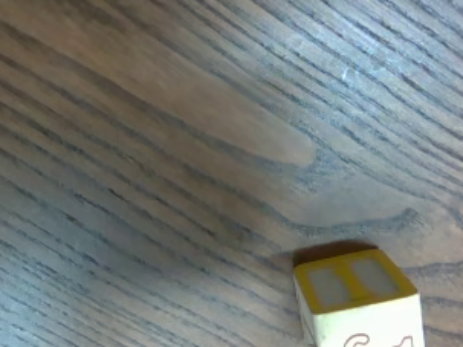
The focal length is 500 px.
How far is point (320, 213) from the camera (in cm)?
16.0
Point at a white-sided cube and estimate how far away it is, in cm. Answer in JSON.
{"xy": [358, 292], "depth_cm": 14.4}
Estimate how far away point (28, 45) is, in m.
0.146
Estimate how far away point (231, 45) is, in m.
0.143
